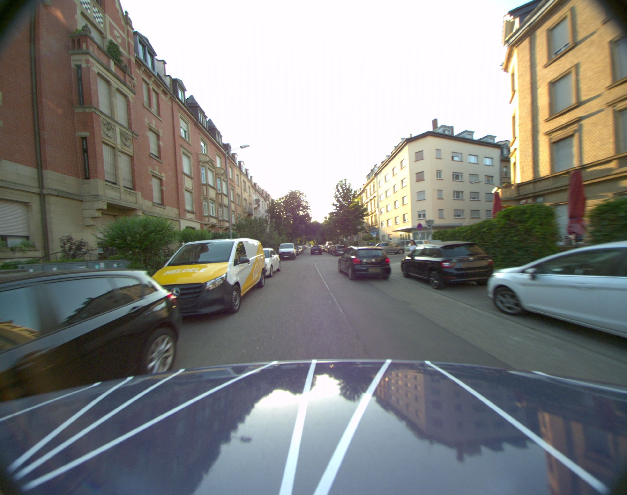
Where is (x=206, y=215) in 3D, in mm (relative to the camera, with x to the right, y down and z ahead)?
(-12184, -3904, 24758)

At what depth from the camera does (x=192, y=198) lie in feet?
72.8

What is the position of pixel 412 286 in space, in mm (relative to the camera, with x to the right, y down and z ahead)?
(3683, 1382, 8272)

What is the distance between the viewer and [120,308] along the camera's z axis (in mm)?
2489

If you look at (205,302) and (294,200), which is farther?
(294,200)

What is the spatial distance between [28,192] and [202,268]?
10.4 m

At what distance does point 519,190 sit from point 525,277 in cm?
1681

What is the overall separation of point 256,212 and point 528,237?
47.8 metres

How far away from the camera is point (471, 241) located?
11374 mm

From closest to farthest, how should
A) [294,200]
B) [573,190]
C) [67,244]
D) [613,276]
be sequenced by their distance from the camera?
[613,276], [67,244], [573,190], [294,200]

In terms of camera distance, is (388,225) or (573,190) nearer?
(573,190)

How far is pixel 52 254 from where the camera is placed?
974 cm

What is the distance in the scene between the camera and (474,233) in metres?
11.0

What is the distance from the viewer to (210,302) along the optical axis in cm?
450

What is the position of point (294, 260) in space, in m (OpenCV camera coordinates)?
(-2.33, 1.20, 25.22)

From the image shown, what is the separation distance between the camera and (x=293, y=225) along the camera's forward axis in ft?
166

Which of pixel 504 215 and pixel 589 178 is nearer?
pixel 504 215

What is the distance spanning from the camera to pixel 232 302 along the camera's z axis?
5.12 metres

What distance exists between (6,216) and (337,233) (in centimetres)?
3886

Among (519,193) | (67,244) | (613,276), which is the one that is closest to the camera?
(613,276)

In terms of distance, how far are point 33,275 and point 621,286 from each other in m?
14.0

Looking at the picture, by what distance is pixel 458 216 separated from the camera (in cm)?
3283

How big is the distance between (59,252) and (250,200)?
36641mm
